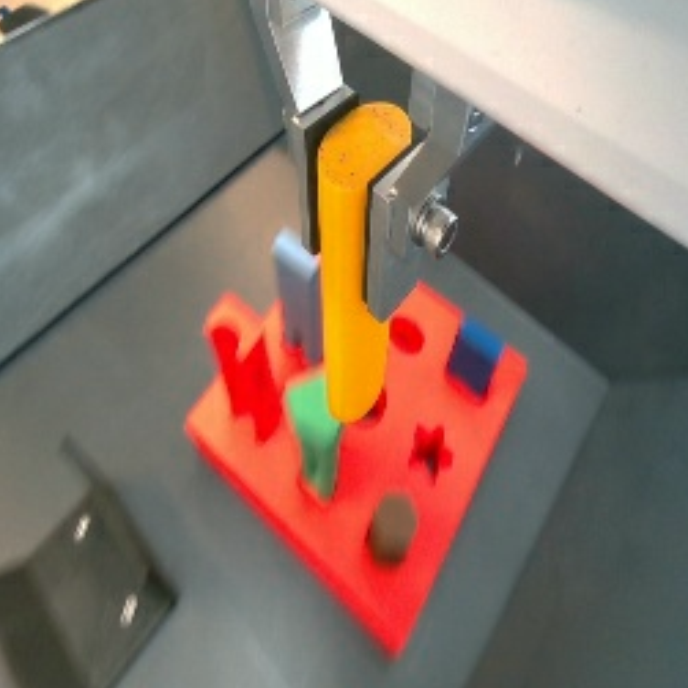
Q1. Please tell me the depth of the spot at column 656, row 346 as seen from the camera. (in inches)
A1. Estimated at 16.4 in.

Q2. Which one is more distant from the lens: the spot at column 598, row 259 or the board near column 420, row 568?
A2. That would be the spot at column 598, row 259.

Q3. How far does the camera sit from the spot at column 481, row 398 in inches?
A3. About 15.5 in from the camera.

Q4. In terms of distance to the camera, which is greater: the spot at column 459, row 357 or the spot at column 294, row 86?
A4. It would be the spot at column 459, row 357.

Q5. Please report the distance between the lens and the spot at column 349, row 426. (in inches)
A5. Roughly 15.0 in.

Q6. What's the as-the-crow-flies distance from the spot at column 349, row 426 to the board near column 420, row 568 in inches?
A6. Close to 4.2 in.

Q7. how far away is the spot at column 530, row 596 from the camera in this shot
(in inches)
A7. Close to 14.1 in.

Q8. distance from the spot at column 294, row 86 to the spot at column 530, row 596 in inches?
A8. Around 14.2 in.

